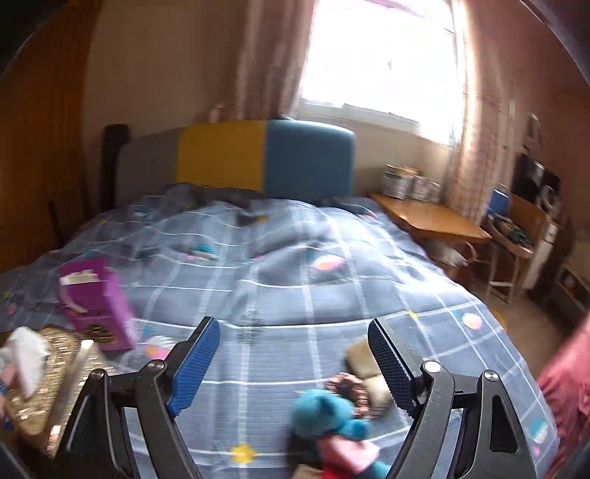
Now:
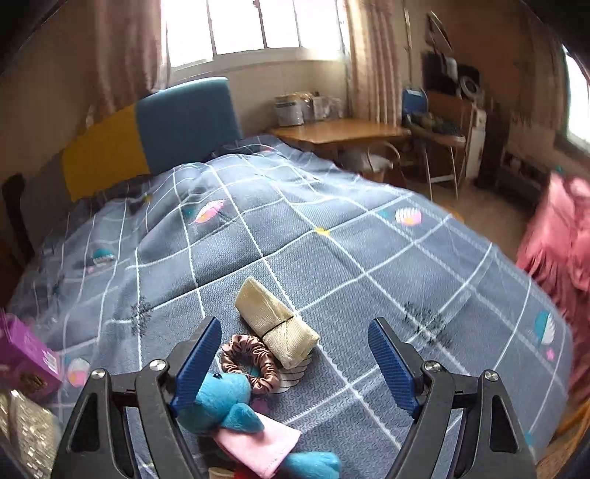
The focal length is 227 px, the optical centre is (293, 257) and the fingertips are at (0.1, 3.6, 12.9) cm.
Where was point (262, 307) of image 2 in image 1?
[368, 358]
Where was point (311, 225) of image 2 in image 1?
[406, 307]
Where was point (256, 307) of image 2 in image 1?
[363, 357]
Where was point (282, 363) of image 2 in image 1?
[372, 401]
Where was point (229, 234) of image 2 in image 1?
[344, 290]
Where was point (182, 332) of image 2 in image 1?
[294, 356]
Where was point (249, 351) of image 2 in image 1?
[349, 387]
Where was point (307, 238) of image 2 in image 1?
[402, 316]
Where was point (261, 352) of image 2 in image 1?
[360, 390]
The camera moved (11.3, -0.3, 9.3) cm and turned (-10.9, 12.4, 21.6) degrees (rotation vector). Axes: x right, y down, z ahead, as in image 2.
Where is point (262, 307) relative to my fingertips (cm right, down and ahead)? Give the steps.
Same point in image 1: (368, 358)
Lens distortion: too large to triangulate
Depth by eye ≈ 23.7 cm
Right of the camera = (x − centre x) × depth / focal length = (262 − 293) × 23.7 / 227 = -3.2 cm
Down from the camera = (y − centre y) × depth / focal length = (307 − 257) × 23.7 / 227 = 5.2 cm
From the fingertips = (right, down, depth) − fingertips = (-3.2, 5.2, 23.7) − (0.1, 3.6, 12.9) = (-3.3, 1.6, 10.8) cm
Would the fingertips close on that exact spot? no
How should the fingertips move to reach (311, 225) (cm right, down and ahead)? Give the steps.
Same point in image 1: (406, 307)
Lens distortion: too large to triangulate
Depth by eye ≈ 36.1 cm
Right of the camera = (x − centre x) × depth / focal length = (311 − 293) × 36.1 / 227 = 2.9 cm
Down from the camera = (y − centre y) × depth / focal length = (225 − 257) × 36.1 / 227 = -5.1 cm
From the fingertips = (right, down, depth) − fingertips = (2.9, -5.1, 36.1) − (0.1, 3.6, 12.9) = (2.8, -8.7, 23.2) cm
Would the fingertips close on that exact spot? no
